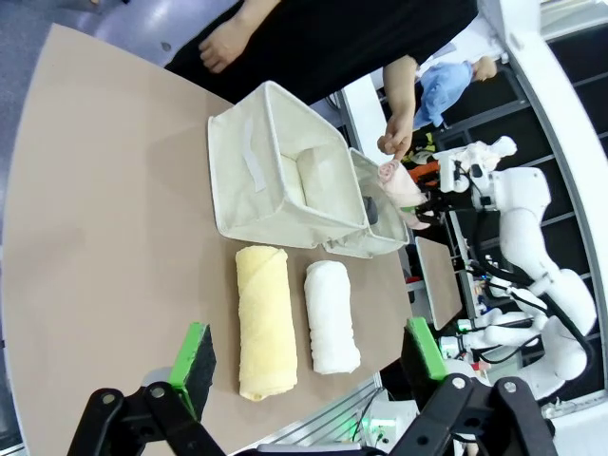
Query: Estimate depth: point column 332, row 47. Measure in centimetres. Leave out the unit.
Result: 65
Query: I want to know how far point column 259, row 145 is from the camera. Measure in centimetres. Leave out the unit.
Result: 51
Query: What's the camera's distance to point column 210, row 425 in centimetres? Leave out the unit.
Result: 38
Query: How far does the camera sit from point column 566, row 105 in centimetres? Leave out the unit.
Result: 300
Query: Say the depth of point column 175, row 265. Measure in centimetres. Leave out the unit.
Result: 42
